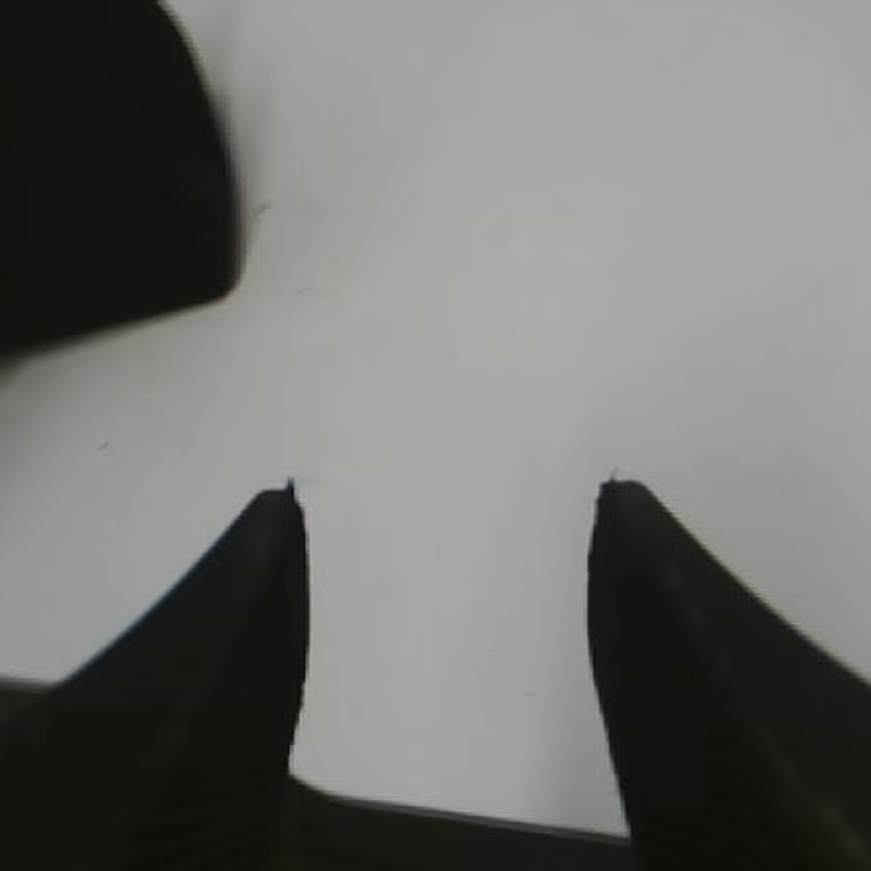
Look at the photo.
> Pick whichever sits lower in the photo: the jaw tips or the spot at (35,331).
the jaw tips
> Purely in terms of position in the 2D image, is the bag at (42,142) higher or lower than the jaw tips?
higher
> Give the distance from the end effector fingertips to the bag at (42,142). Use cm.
32.1 cm
